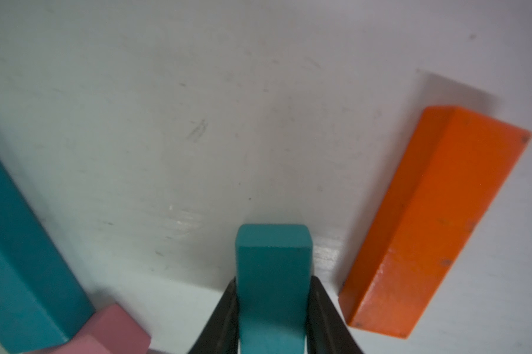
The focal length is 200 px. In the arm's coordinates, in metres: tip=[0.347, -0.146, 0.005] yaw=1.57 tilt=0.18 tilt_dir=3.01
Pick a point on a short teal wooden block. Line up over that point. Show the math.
Short teal wooden block: pixel (272, 245)
Going straight down, the gripper lands at: (275, 286)
Gap right in the image ≈ -0.001 m
Gap up in the image ≈ 0.032 m
Image right, in the arm's axes = (cos(yaw), sin(yaw)) = (cos(1.57), sin(1.57)) = (0.001, 1.000)
Image up, in the arm's axes = (-sin(yaw), cos(yaw)) = (-1.000, 0.001)
Move = gap right × image right + gap up × image up = -0.001 × (0.001, 1.000) + 0.032 × (-1.000, 0.001) = (-0.032, -0.001) m
Target = tip + move = (0.347, -0.146) + (-0.032, -0.001) = (0.315, -0.147) m
Distance to move = √((-0.032)² + (-0.001)²) = 0.032 m
Lined up before moving (within 0.02 m)? 0.032 ≥ 0.02, so no
